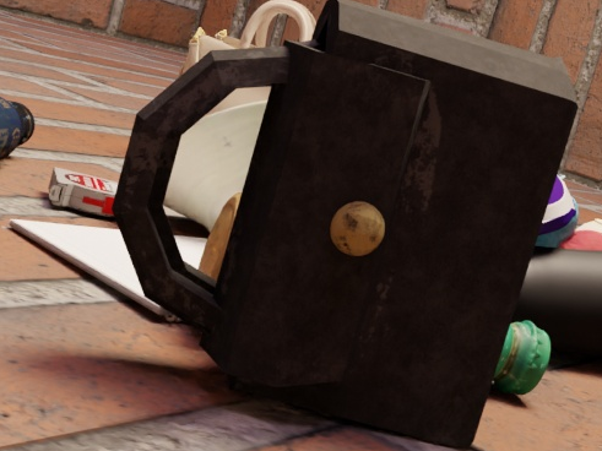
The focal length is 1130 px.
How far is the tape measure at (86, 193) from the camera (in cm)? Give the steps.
Opposite edges: (49, 185), (114, 201)
Physical size ≈ 5.1 cm
Size in pixels = sqrt((114 - 49)^2 + (201 - 185)^2) = 67 px
Depth = focal length * physical size / size in pixels = 1130 * 5.1 / 67 = 86.0 cm
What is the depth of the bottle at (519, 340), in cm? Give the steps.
Opposite edges: (210, 232), (544, 373)
Physical size ≈ 21.1 cm
Size in pixels = sqrt((544 - 210)^2 + (373 - 232)^2) = 363 px
Depth = focal length * physical size / size in pixels = 1130 * 21.1 / 363 = 65.7 cm
